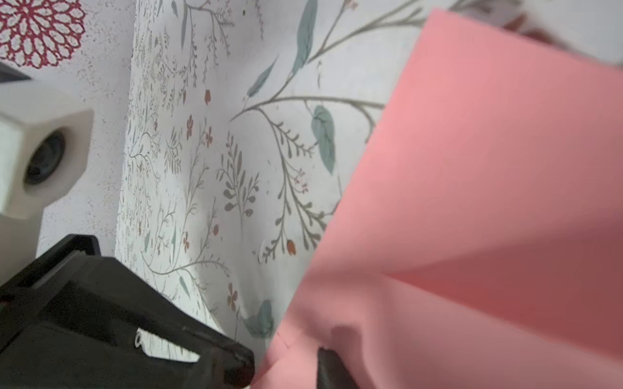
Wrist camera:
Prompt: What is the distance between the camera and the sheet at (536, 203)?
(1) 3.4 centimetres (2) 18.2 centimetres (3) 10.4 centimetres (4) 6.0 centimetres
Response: (4)

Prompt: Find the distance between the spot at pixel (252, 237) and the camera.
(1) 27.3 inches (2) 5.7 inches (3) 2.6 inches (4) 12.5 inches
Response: (2)

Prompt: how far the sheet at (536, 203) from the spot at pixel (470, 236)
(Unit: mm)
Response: 12 millimetres

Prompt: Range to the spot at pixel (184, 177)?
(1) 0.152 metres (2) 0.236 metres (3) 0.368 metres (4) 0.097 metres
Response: (2)

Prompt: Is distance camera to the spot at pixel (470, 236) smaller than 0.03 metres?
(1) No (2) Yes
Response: (1)

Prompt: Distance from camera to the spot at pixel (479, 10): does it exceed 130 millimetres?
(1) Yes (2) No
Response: (2)

